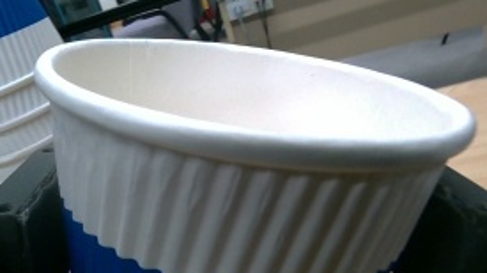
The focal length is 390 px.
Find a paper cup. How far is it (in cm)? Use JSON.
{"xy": [243, 194], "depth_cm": 5.0}
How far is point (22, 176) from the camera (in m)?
0.078
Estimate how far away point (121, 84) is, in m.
0.099
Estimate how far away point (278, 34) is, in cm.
150.0
